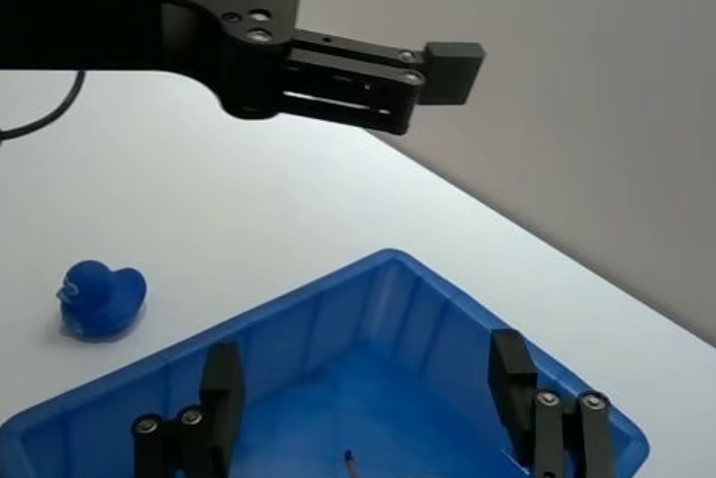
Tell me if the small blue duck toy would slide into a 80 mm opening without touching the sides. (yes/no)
yes

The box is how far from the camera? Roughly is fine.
351 mm

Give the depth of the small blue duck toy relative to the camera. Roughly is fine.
368 mm

